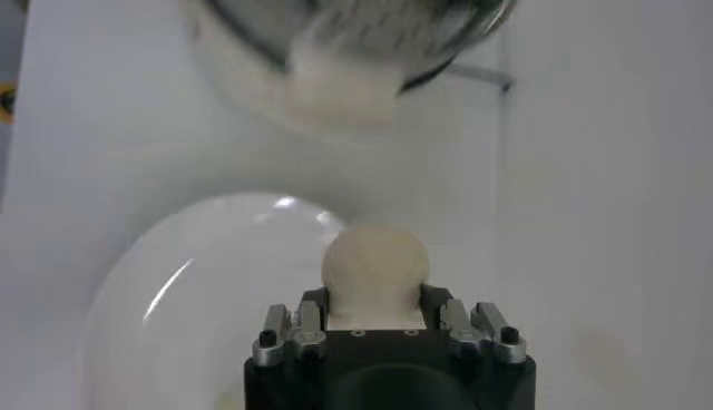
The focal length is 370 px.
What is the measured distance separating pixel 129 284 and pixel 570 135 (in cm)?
53.9

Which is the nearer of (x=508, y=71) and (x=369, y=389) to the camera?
(x=369, y=389)

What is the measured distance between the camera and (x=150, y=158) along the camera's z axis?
381 millimetres

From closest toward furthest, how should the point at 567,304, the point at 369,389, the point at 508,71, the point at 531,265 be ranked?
1. the point at 369,389
2. the point at 567,304
3. the point at 531,265
4. the point at 508,71

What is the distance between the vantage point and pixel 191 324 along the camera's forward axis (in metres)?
0.378

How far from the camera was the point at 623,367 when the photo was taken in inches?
15.35

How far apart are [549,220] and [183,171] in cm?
45.9

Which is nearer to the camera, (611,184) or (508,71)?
(611,184)

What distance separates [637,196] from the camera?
396mm

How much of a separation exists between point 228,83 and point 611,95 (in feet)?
1.461

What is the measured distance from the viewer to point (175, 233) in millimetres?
362

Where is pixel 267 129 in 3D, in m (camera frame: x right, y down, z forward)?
(-0.107, -0.096, 0.431)

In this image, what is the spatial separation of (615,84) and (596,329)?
0.290m

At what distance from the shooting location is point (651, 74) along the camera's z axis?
1.326 ft

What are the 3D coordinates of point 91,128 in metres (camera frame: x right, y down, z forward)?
(-0.267, -0.083, 0.363)

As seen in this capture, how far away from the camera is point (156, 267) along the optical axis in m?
0.360

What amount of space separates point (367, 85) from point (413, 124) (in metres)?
0.260

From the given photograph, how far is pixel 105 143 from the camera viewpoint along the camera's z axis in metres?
0.366

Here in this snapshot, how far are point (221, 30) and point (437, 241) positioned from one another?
363 millimetres

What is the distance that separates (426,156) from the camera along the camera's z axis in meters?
0.514

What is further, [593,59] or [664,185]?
[593,59]

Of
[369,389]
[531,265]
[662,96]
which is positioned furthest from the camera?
[531,265]

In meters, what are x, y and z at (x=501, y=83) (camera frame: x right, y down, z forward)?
(0.226, -0.204, 0.579)
